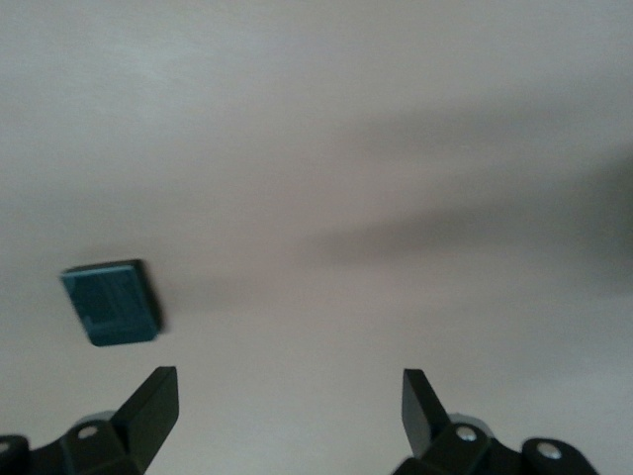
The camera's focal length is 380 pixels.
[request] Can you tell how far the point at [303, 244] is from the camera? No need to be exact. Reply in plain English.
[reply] 350 millimeters, roughly.
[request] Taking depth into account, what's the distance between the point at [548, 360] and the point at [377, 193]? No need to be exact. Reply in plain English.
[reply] Around 255 millimeters.
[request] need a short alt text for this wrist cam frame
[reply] A small dark teal block on a plain pale surface, with two black gripper fingers at the bottom edge.
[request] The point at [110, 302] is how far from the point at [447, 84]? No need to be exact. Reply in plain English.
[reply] Looks like 354 millimeters.
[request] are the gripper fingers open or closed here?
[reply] The fingers are open, with a wide gap between them.
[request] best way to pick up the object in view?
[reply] Line up with it, then grip opposite sides.
